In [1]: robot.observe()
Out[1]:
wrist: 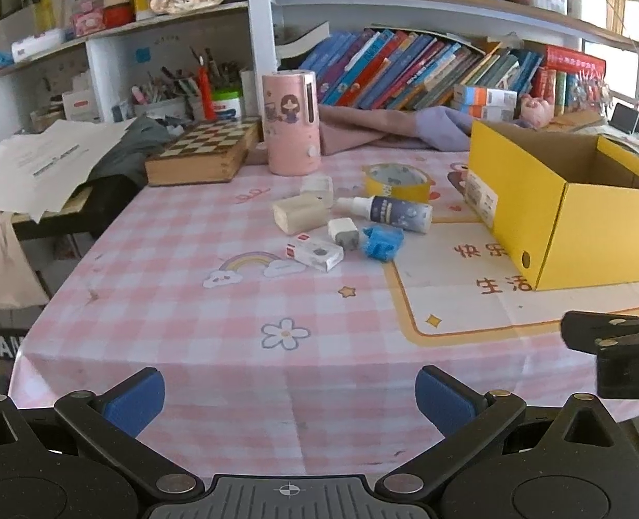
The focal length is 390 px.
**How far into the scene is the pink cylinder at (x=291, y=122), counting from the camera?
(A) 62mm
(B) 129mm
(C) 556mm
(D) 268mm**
(C)

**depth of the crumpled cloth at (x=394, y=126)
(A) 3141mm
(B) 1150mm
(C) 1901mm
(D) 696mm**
(D)

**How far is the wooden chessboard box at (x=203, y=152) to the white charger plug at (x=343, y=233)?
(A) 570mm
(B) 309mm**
(B)

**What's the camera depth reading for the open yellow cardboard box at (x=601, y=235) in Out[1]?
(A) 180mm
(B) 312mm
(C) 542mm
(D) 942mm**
(B)

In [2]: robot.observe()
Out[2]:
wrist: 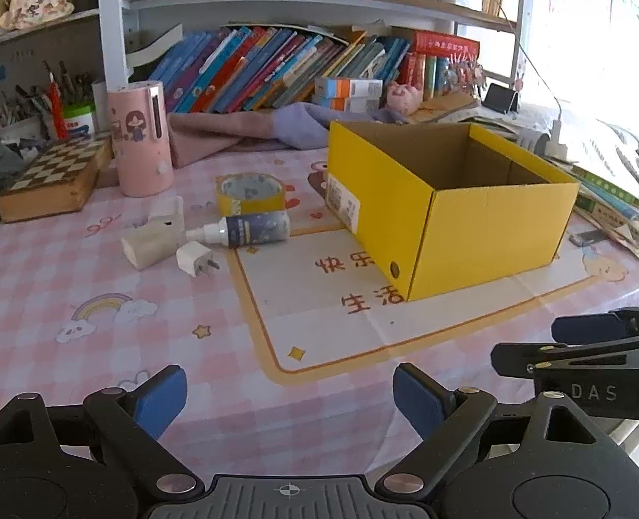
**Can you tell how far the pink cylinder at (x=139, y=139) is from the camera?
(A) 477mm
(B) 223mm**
(A)

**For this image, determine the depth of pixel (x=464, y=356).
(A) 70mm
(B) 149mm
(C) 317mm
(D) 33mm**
(C)

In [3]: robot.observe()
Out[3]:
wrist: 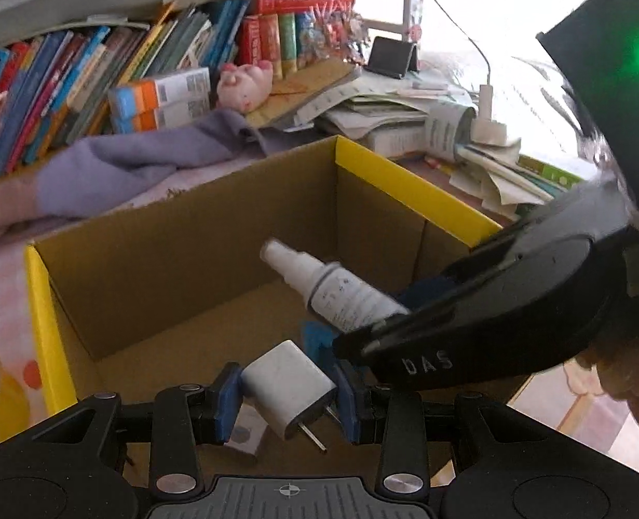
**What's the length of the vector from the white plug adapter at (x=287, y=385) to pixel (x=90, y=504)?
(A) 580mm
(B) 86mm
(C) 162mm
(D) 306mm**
(B)

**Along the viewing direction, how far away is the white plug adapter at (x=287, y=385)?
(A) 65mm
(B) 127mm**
(B)

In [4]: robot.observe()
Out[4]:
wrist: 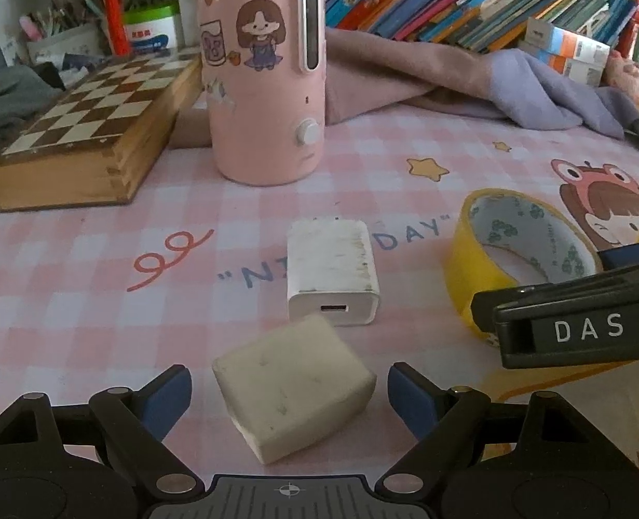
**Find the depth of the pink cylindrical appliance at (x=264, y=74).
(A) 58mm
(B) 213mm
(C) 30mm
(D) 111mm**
(B)

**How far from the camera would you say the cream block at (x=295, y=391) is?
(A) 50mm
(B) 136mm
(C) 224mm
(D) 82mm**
(B)

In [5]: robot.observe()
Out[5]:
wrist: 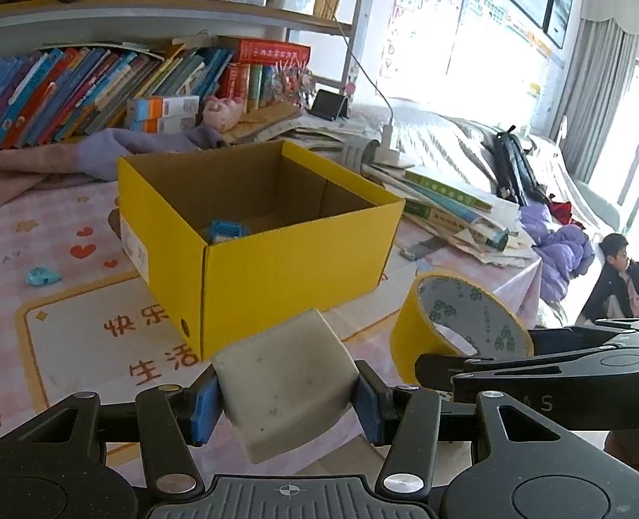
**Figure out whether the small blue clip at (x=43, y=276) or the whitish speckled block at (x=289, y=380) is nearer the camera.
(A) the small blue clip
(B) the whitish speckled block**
(B)

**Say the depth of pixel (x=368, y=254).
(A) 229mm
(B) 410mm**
(B)

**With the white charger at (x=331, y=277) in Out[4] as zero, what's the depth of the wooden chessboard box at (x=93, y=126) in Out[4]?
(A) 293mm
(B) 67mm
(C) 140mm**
(B)

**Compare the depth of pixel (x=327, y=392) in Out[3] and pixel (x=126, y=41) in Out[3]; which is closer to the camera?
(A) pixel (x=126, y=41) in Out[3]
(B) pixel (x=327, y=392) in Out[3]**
(B)

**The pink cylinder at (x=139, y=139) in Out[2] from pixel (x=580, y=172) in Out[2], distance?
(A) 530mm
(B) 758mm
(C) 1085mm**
(B)

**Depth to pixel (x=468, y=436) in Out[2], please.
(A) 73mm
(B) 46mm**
(A)

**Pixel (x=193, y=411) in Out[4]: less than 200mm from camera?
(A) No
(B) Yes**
(B)

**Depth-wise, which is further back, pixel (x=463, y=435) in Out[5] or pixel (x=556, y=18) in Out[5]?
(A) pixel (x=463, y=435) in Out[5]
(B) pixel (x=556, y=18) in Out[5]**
(B)

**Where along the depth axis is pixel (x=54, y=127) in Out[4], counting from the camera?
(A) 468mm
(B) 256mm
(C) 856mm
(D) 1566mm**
(B)

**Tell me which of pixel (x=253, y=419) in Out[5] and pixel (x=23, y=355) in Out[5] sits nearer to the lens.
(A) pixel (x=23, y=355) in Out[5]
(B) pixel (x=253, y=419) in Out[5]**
(B)

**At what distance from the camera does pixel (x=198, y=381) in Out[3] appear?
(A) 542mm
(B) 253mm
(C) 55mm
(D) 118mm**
(B)

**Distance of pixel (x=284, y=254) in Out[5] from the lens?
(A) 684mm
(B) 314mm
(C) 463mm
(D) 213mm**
(B)

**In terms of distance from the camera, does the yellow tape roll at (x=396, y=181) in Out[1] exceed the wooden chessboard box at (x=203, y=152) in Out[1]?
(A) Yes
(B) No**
(B)

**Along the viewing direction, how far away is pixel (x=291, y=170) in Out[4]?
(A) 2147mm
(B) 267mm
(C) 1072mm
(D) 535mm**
(B)

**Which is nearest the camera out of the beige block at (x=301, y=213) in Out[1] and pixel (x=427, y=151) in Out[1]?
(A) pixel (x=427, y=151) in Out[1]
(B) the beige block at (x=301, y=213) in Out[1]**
(B)

